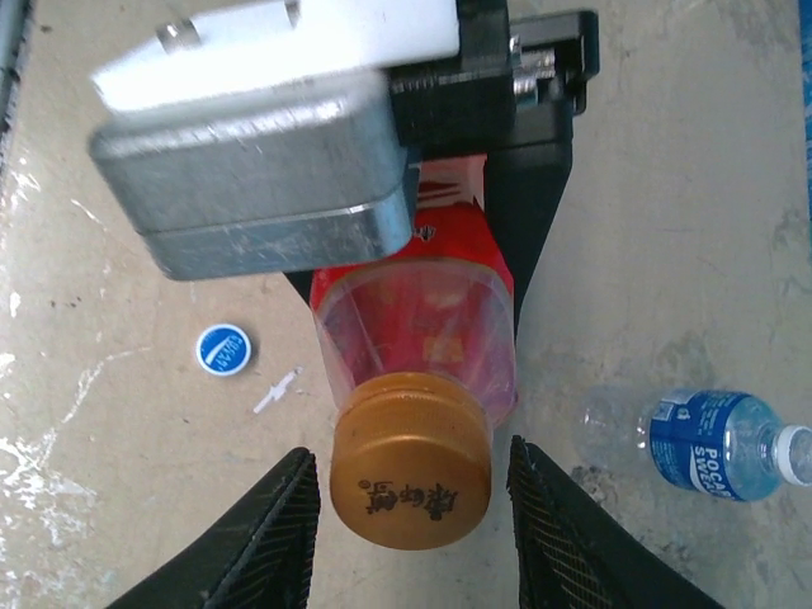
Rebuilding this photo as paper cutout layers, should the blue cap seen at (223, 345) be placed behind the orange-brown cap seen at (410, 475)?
yes
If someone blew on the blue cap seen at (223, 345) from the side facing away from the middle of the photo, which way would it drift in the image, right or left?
right
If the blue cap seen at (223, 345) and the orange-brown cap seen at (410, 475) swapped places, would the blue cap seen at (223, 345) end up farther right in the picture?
yes
